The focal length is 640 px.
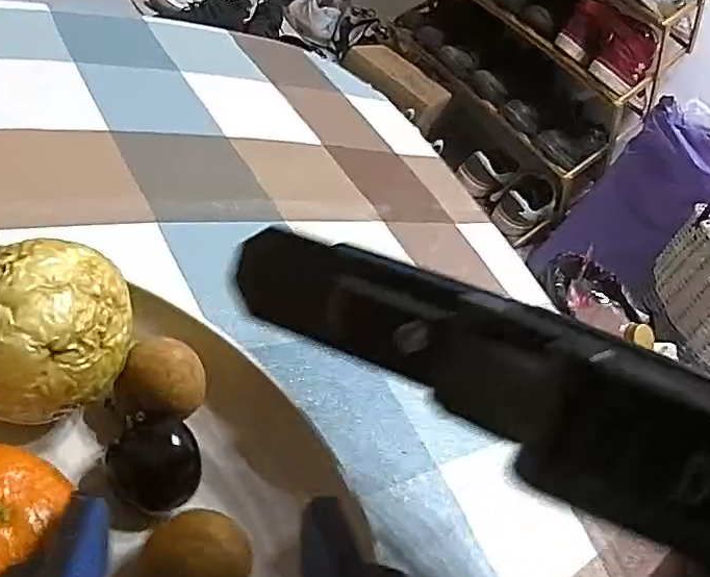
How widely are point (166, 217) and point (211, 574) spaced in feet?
0.521

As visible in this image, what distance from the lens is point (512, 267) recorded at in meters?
0.391

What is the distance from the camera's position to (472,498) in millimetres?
235

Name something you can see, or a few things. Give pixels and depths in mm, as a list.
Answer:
- shoe rack (564, 2): 1484 mm

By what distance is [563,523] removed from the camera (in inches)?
10.11

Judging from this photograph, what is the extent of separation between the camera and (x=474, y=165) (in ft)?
5.459

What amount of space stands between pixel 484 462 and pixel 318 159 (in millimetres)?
188

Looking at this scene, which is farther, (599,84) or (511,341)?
(599,84)

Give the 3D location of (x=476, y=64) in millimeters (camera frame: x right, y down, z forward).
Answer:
(347, -598, 1640)

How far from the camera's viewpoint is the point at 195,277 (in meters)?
0.235

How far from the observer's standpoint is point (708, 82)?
57.66 inches

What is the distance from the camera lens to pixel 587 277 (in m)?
0.926

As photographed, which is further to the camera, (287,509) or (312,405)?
(312,405)

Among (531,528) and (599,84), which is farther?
(599,84)

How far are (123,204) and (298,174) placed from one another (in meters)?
0.110

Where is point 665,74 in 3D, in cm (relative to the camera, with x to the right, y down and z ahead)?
(87.1, -58.0, 153.4)

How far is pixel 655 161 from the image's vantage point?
1.277 metres

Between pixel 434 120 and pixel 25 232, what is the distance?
4.902 ft
